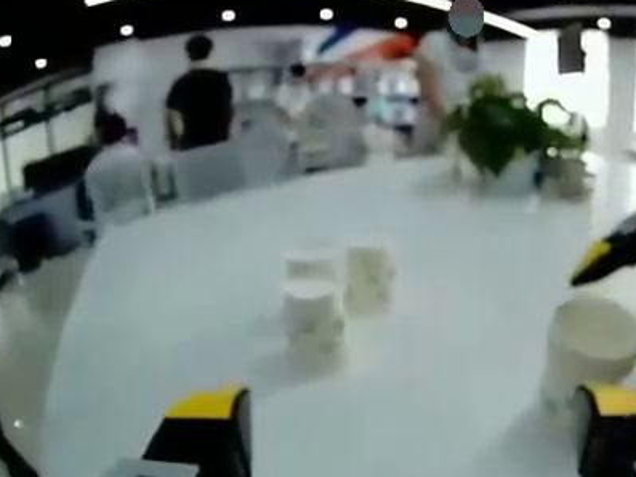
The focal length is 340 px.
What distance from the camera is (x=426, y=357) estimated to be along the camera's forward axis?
318 millimetres

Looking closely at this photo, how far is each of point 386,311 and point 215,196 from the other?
36.12 inches

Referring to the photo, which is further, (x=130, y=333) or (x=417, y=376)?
(x=130, y=333)

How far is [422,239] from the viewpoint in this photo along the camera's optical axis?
60.4cm

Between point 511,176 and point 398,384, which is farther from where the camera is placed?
point 511,176

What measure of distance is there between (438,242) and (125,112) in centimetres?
388.1

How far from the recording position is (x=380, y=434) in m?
0.243

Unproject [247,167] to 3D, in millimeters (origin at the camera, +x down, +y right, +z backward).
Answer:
(-253, -263, -1206)

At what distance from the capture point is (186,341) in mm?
400

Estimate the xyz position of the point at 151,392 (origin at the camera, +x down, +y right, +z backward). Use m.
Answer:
(0.162, -0.194, -0.317)

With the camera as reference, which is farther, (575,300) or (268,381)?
(268,381)

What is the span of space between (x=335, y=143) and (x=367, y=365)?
2368 mm

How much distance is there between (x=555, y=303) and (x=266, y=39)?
543.2 cm

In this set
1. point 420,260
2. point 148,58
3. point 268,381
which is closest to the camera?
point 268,381

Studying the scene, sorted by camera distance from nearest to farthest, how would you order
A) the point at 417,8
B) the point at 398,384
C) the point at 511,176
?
the point at 398,384
the point at 511,176
the point at 417,8

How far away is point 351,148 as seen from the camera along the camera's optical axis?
2.495 m

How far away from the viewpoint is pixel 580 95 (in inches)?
151.39

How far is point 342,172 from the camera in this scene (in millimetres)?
1288

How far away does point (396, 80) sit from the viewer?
526.3cm

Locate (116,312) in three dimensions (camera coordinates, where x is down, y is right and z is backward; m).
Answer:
(0.115, -0.343, -0.484)

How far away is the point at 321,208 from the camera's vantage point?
0.853 meters

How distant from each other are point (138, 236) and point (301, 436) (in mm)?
795
